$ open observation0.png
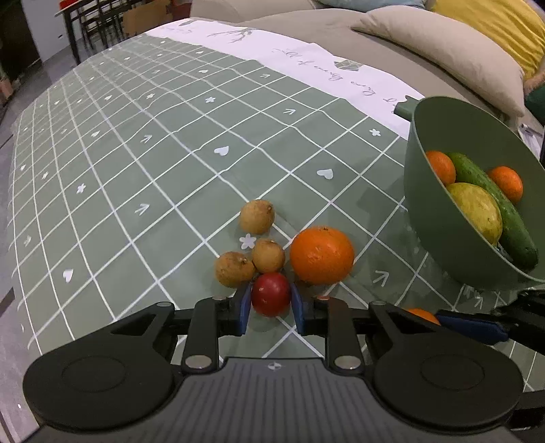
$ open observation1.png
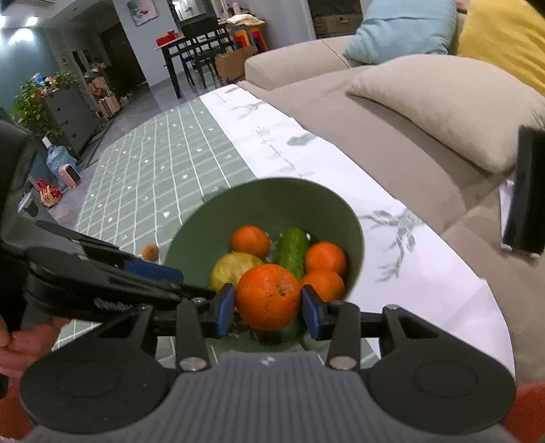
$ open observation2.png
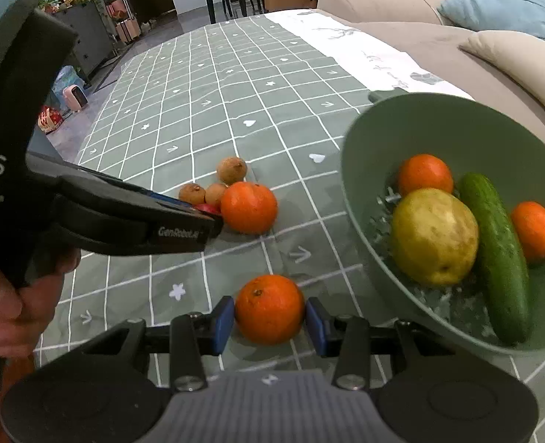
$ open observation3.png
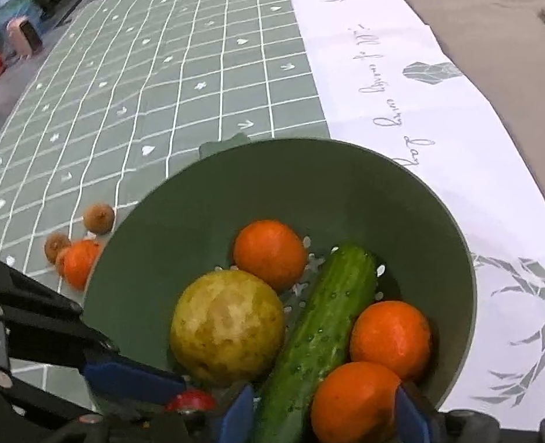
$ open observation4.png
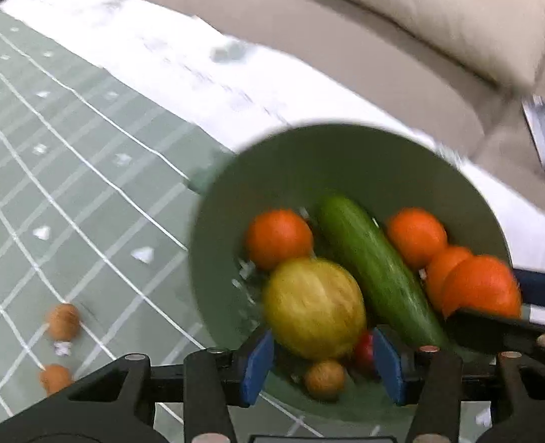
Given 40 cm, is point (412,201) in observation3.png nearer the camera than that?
Yes.

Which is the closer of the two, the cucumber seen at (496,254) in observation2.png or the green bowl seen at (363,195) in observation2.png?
Going with the cucumber.

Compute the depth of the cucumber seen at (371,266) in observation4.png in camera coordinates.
It's 23.9 cm away.

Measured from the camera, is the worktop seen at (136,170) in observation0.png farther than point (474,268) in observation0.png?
Yes.

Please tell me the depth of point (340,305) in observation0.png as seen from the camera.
About 9.9 cm from the camera.

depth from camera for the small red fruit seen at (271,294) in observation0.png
That's 14.8 cm.

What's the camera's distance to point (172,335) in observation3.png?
Depth: 22.3 cm.

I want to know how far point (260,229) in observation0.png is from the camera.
Roughly 18.7 cm.

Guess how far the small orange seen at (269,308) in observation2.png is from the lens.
The depth is 12.6 cm.

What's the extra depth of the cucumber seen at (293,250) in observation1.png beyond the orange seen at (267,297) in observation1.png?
Looks like 13.7 cm.

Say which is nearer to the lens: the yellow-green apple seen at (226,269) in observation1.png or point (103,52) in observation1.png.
The yellow-green apple seen at (226,269) in observation1.png is in front.

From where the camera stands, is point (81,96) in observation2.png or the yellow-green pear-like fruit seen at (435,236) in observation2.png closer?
That's the yellow-green pear-like fruit seen at (435,236) in observation2.png.

